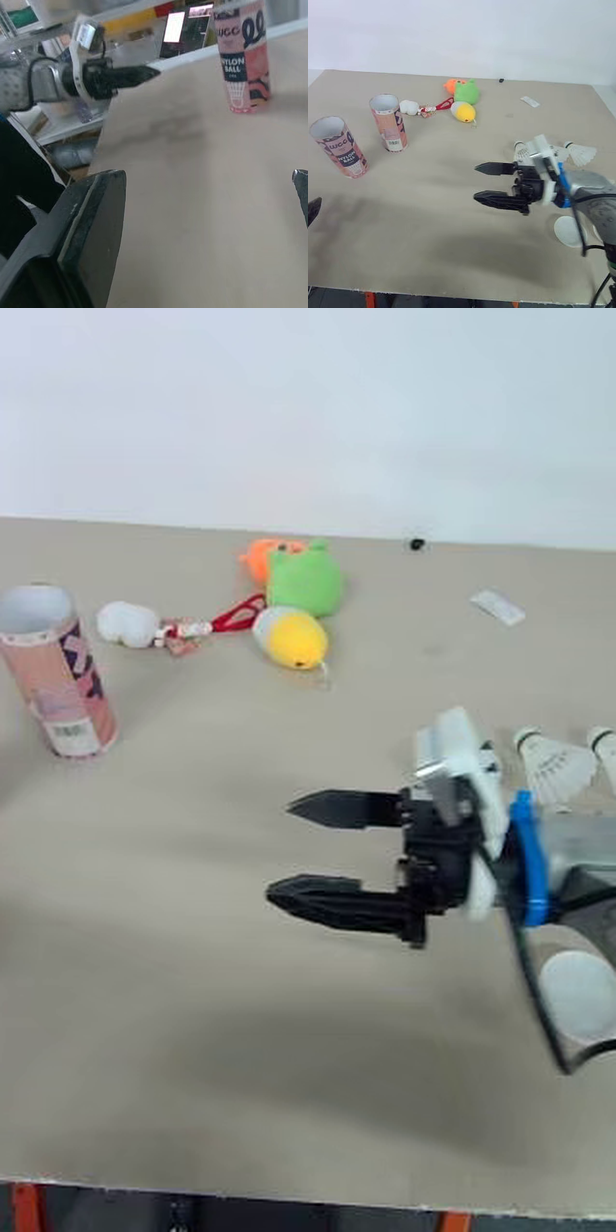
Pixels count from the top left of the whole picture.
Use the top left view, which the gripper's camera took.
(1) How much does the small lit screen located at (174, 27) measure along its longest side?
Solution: 116 millimeters.
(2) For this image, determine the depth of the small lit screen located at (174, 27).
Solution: 934 millimeters.
